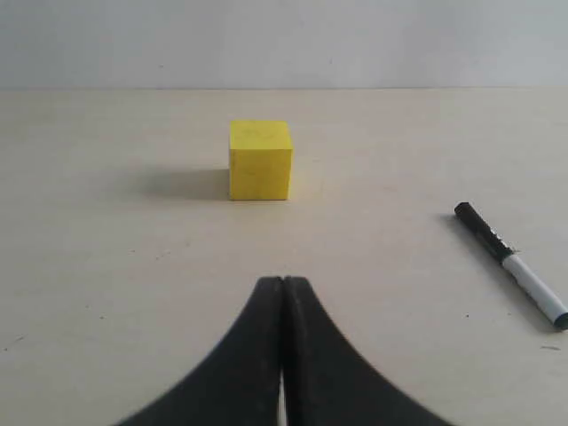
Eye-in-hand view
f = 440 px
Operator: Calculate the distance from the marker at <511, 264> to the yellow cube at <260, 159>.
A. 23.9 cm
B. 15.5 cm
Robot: A. 23.9 cm
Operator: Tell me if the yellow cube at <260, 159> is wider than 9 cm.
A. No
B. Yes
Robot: A. No
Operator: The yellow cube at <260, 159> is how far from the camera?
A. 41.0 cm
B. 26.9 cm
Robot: A. 41.0 cm
